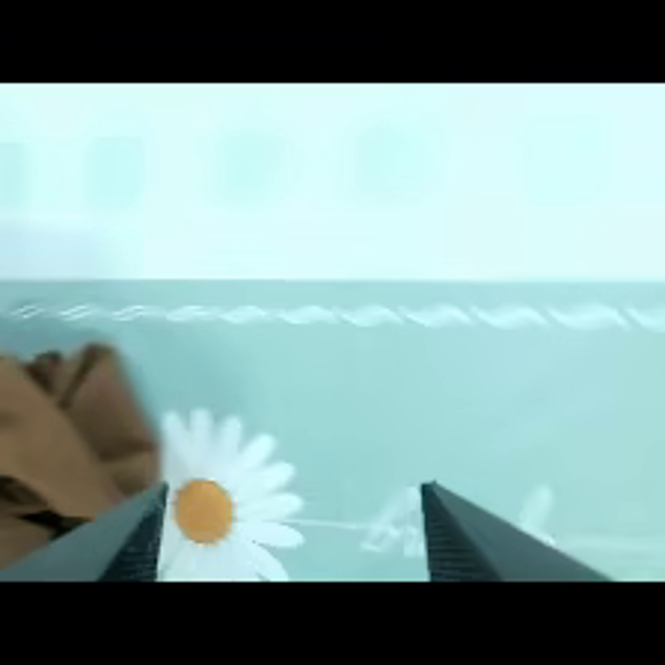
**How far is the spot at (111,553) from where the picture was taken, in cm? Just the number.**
14.8

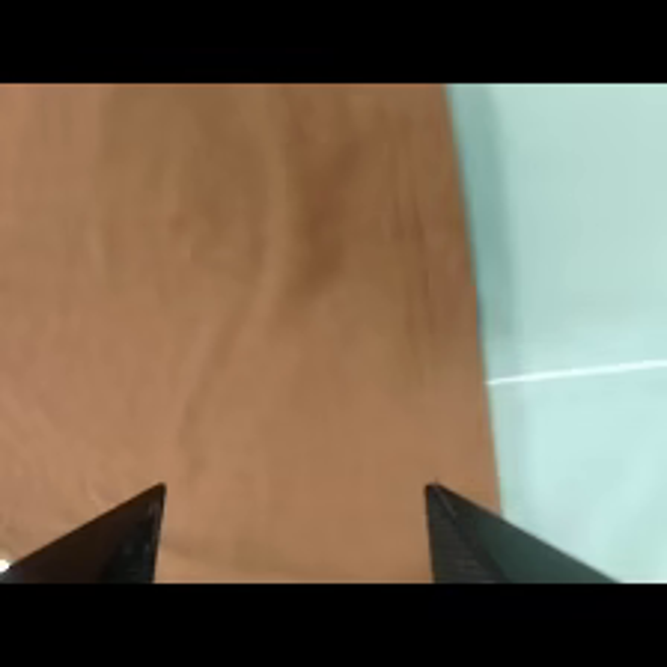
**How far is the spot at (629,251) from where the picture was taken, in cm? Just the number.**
18.2

